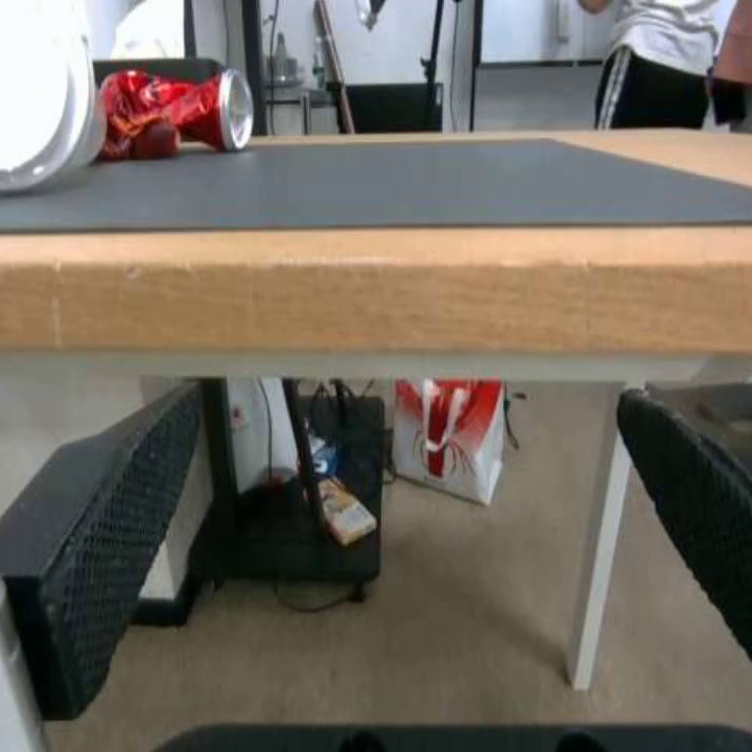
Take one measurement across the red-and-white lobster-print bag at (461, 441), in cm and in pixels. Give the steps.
Actual span ≈ 30.1 cm
Endpoints: (394, 439), (502, 443)
Span in pixels = sqrt((502 - 394)^2 + (443 - 439)^2) = 108 px
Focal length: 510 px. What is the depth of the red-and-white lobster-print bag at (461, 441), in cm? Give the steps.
Distance = focal length * actual span / span in pixels = 510 * 30.1 / 108 = 142.1 cm
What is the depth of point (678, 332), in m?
0.136
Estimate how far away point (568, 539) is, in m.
1.282
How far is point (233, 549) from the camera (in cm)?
113.8
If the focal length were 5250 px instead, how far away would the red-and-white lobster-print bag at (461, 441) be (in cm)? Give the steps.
Distance = focal length * actual span / span in pixels = 5250 * 30.1 / 108 = 1463.2 cm
